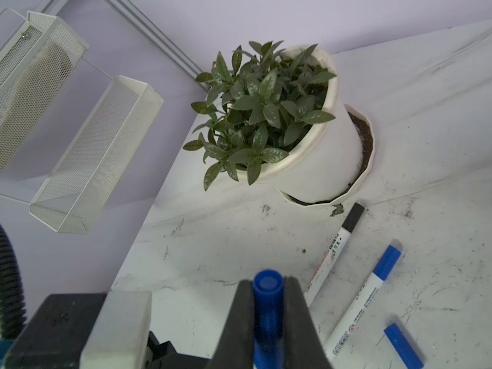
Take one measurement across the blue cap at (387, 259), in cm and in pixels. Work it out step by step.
True span ≈ 3.4 cm
Opposite edges: (378, 276), (395, 248)
Span in the image = √((395 − 378)² + (276 − 248)²) = 33 px
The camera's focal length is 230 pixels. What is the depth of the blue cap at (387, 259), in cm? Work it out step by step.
Depth = focal length × true span / span in the image = 230 × 3.4 / 33 = 23.7 cm
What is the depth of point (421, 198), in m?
0.263
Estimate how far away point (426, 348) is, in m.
0.210
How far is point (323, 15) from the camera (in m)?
0.403
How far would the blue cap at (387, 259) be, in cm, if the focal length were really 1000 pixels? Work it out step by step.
Depth = focal length × true span / span in the image = 1000 × 3.4 / 33 = 103.0 cm
